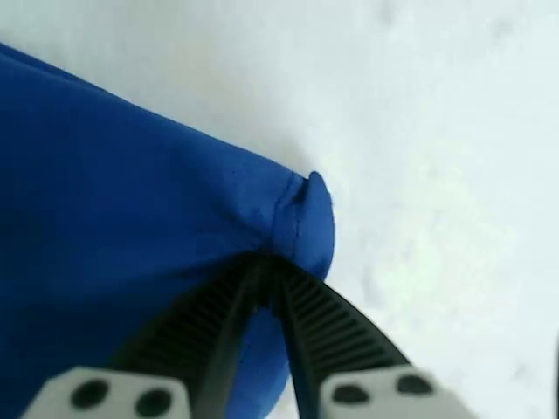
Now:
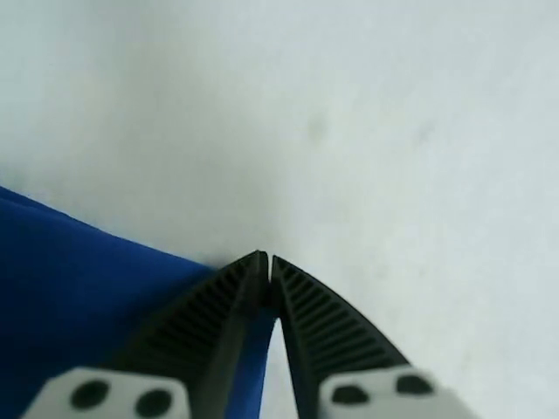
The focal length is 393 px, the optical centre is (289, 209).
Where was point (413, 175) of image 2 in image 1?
[486, 74]
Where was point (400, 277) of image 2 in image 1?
[452, 182]
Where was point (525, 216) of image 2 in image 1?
out of view
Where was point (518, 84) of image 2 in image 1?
out of view
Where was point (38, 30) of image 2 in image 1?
out of view
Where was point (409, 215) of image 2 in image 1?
[473, 118]
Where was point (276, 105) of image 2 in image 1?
out of view
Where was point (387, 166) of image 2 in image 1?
[460, 61]
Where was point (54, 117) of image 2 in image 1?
out of view
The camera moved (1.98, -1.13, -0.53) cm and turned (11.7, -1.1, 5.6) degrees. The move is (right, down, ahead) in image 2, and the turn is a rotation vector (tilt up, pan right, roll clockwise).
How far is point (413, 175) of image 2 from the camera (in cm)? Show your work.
Same point in image 1: (486, 74)
Lens distortion: small
Without the rotation = (486, 74) rotated by (-11.7, 1.1, -5.6) degrees = (475, 140)
Shift in x = 475 - 413 = 62 px
Pixels from centre = 475 - 289 = 186 px
Depth = (focal length · move right - pixels from centre · move ahead) / shift = (393 · 1.98 - 186 · (-0.53)) / 62 = (778.14 - (-98.58)) / 62 = 876.72 / 62 = 14.1 cm
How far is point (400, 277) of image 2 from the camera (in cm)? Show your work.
Same point in image 1: (452, 182)
Lens distortion: small
Without the rotation = (452, 182) rotated by (-11.7, 1.1, -5.6) degrees = (462, 246)
Shift in x = 462 - 400 = 62 px
Pixels from centre = 462 - 289 = 173 px
Depth = (focal length · move right - pixels from centre · move ahead) / shift = (393 · 1.98 - 173 · (-0.53)) / 62 = (778.14 - (-91.69)) / 62 = 869.83 / 62 = 14.0 cm
